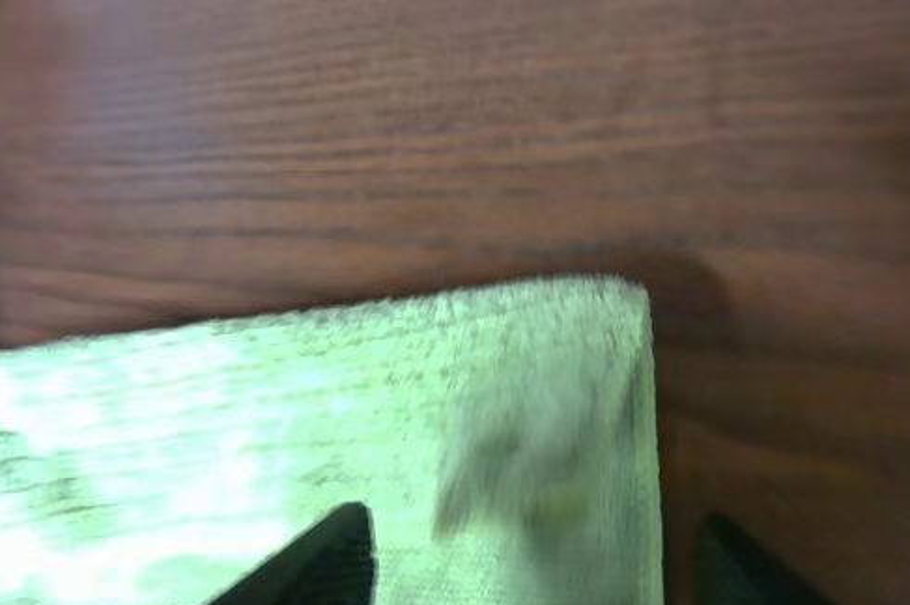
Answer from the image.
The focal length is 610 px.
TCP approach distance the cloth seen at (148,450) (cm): 7
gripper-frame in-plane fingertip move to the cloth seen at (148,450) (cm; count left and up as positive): (+11, -3)
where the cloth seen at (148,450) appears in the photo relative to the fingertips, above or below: above
